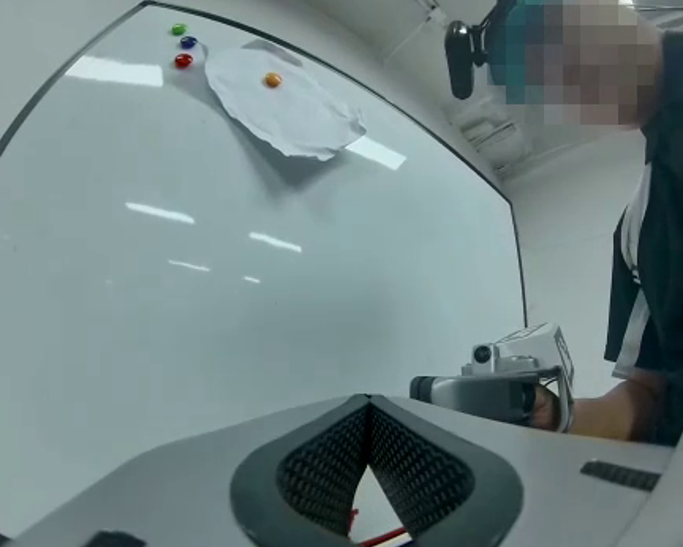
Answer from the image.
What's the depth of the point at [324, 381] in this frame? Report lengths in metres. 0.287 metres
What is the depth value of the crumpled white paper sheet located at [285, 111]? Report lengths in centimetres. 34.6 centimetres
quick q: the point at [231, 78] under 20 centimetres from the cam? no
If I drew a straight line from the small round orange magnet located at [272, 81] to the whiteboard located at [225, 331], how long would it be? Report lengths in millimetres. 406 millimetres
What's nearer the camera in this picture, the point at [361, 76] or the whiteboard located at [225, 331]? the whiteboard located at [225, 331]
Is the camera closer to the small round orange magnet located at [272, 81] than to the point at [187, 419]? no
